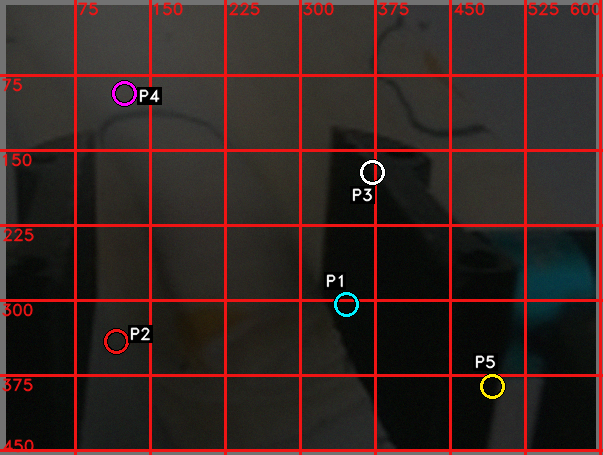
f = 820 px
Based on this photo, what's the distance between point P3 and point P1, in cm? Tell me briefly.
Around 1.5 cm.
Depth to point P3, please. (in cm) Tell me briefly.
I'd estimate 8.7 cm.
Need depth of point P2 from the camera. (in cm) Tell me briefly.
Looks like 11.8 cm.
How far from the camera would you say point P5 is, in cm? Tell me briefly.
7.4 cm or so.
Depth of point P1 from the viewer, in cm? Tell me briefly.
Its depth is about 9.1 cm.
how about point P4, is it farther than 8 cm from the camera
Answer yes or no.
yes
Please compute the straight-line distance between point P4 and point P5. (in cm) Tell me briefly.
About 5.8 cm.
